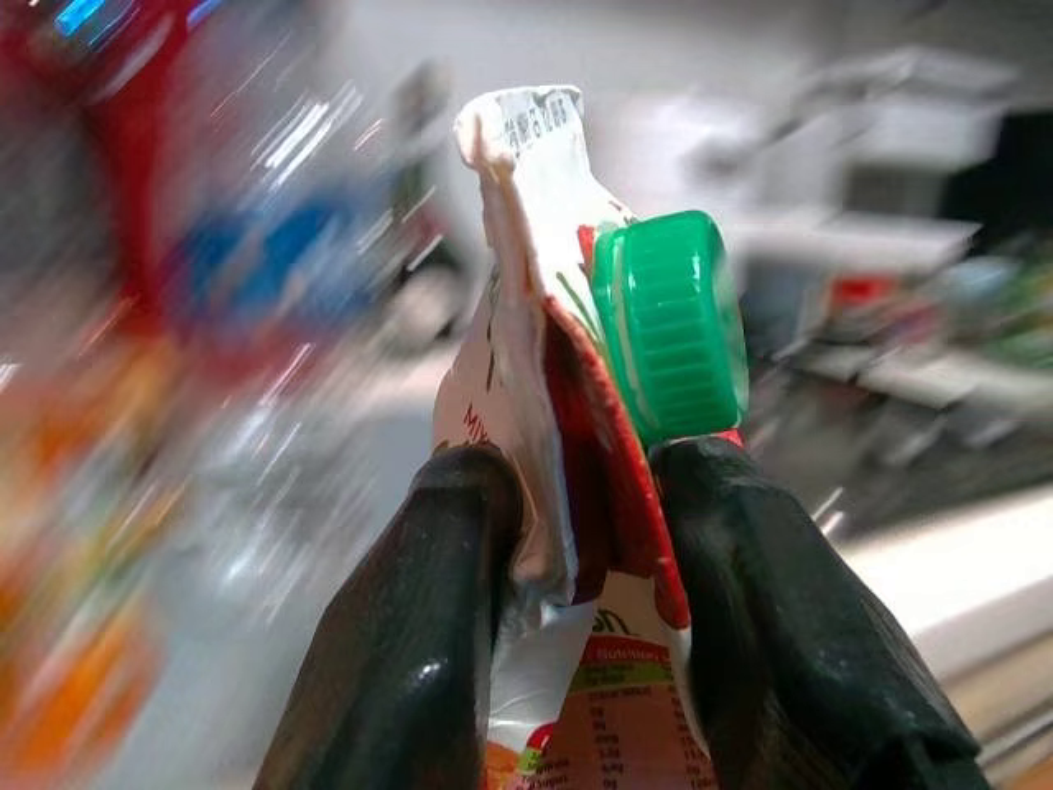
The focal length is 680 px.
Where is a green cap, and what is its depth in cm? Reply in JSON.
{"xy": [673, 323], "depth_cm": 7.4}
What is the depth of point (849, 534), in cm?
33.4
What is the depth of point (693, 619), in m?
0.066
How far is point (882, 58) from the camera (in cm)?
87.7
